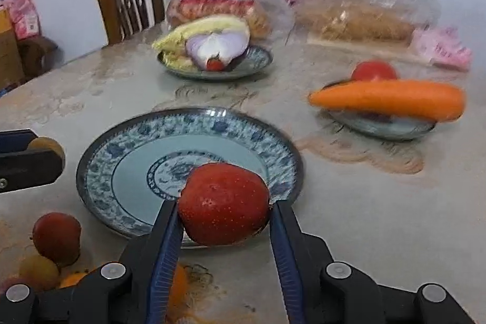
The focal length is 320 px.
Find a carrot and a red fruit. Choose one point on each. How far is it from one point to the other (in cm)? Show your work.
Carrot: at (436, 101), depth ≈ 29.2 cm
Red fruit: at (222, 204), depth ≈ 10.6 cm
Offset in the image plane ≈ 22.9 cm
Depth offset = 29.2 − 10.6 = 18.6 cm
Total distance = √(offset in the image plane² + depth offset²) = √(22.9² + 18.6²) = 29.5 cm
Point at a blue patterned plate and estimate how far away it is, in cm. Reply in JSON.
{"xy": [243, 66], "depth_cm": 46.1}
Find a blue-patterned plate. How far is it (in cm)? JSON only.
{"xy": [138, 166], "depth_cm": 26.1}
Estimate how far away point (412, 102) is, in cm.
30.1
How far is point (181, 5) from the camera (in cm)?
66.7
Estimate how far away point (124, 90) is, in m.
0.413
